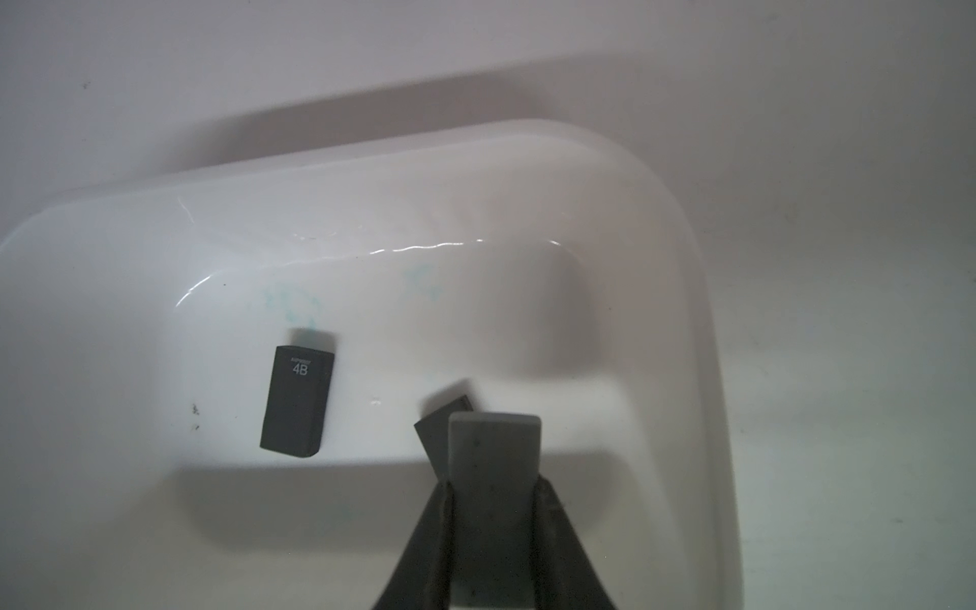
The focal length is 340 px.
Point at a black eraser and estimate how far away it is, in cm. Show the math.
Pixel: (303, 367)
Edges: (268, 396), (325, 406)
Apparent span = √((325 - 268)² + (406 - 396)²) = 58 px
True span ≈ 2.6 cm
Distance = focal length × true span / apparent span = 340 × 2.6 / 58 = 15.2 cm
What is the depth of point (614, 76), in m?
0.163
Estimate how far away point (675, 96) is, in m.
0.159
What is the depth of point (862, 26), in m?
0.151
